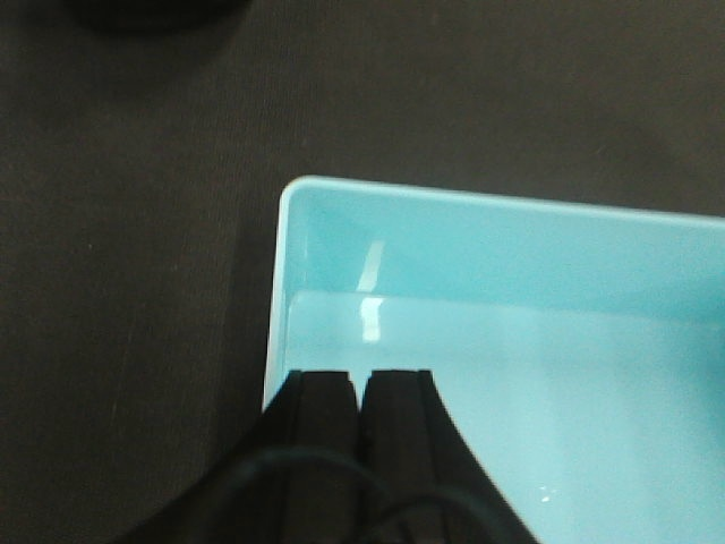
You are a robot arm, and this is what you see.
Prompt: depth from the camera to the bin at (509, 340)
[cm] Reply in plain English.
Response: Seen from the camera, the bin at (509, 340) lies at a depth of 34.1cm.

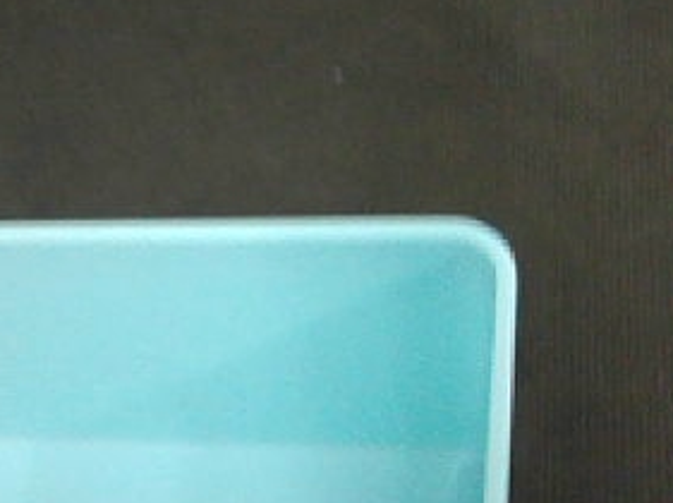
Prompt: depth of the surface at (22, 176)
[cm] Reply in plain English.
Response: Seen from the camera, the surface at (22, 176) lies at a depth of 42.4cm.

